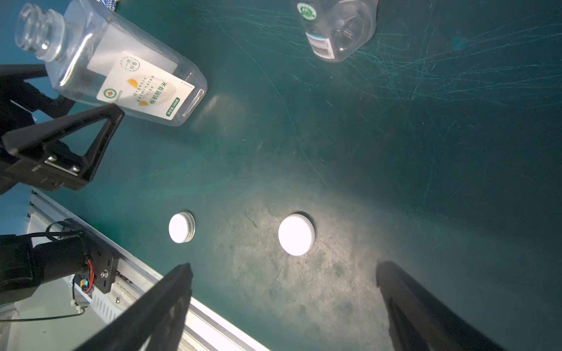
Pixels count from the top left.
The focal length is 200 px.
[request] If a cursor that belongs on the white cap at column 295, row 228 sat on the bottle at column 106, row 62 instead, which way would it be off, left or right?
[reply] left
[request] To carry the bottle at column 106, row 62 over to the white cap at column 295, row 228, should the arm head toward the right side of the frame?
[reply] yes
